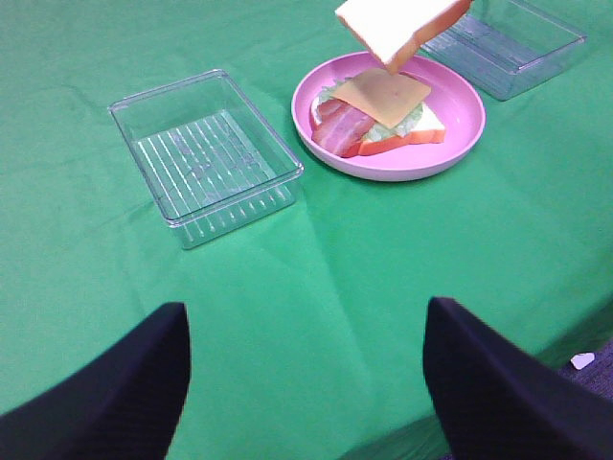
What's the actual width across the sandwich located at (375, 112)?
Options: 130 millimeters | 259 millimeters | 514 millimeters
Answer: 130 millimeters
